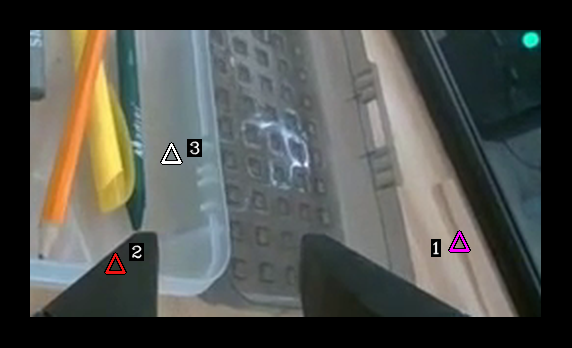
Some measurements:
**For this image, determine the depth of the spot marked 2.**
3.5 inches

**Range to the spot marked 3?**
9.6 inches

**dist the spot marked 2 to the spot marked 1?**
15.7 inches

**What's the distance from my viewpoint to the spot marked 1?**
18.2 inches

